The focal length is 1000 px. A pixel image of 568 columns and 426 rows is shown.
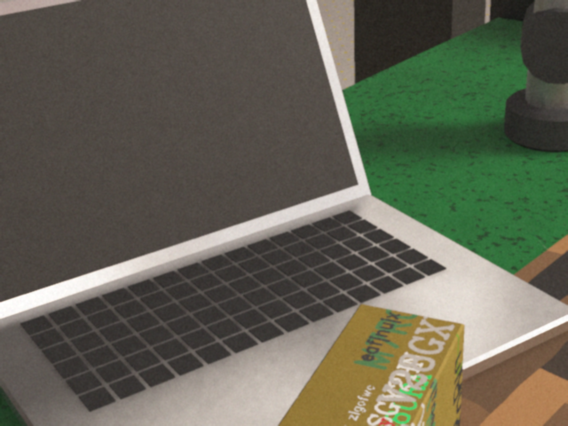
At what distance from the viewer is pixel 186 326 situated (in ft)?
2.070

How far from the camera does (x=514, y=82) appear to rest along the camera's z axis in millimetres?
1050

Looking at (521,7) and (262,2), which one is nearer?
(262,2)

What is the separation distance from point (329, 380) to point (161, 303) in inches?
14.19

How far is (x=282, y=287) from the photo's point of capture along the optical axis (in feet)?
2.195

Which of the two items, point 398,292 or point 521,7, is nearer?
point 398,292

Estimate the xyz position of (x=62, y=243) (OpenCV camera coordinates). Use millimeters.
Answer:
(-149, 21, 672)

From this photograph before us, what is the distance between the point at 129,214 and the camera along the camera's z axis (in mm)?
696

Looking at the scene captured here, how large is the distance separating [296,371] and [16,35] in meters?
0.294

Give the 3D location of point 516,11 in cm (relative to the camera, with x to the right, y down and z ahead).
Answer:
(29.0, -25.1, 124.5)

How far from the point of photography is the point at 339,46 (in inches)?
134.77

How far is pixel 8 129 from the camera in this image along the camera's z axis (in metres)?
0.661

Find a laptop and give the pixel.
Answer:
(202, 218)

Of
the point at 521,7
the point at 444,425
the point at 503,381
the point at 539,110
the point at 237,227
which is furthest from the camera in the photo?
the point at 521,7

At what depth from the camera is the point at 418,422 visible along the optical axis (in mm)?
293

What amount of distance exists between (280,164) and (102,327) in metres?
0.198

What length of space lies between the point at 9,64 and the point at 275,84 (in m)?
0.200

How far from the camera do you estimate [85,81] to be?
688 mm
